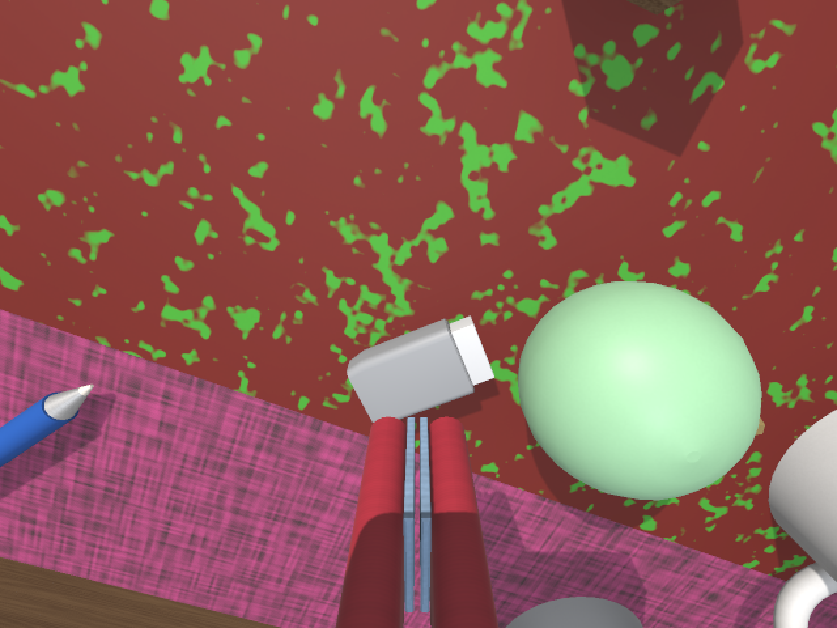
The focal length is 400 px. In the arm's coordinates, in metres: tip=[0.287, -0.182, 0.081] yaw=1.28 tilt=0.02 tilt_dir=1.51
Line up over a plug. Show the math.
Plug: at (420, 369)
Spot straight below the gripper: (415, 359)
Error right in the picture ≈ 0.002 m
Error up in the picture ≈ -0.004 m
Picture right, in the arm's axes = (cos(yaw), sin(yaw)) = (cos(1.28), sin(1.28)) = (0.287, 0.958)
Picture up, in the arm's axes = (-sin(yaw), cos(yaw)) = (-0.958, 0.287)
Move = error right × picture right + error up × picture up = 0.002 × (0.287, 0.958) + (-0.004) × (-0.958, 0.287) = (0.004, 0.001) m
Target = tip + move = (0.287, -0.182) + (0.004, 0.001) = (0.291, -0.181) m
Distance to move = √(0.004² + 0.001²) = 0.004 m
Lined up before the move (within 0.02 m)? 0.004 < 0.02, so yes
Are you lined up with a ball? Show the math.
Ball: at (640, 390)
Spot straight below the gripper: (415, 359)
Error right in the picture ≈ 0.049 m
Error up in the picture ≈ 0.014 m, after correcting for the viewing angle (in raw pixels, the point is below the landing spot)
Picture right, in the arm's axes = (cos(yaw), sin(yaw)) = (cos(1.28), sin(1.28)) = (0.287, 0.958)
Picture up, in the arm's axes = (-sin(yaw), cos(yaw)) = (-0.958, 0.287)
Move = error right × picture right + error up × picture up = 0.049 × (0.287, 0.958) + 0.014 × (-0.958, 0.287) = (0.001, 0.051) m
Target = tip + move = (0.287, -0.182) + (0.001, 0.051) = (0.288, -0.131) m
Distance to move = √(0.001² + 0.051²) = 0.051 m
Lined up (within 0.02 m)? 0.051 ≥ 0.02, so no
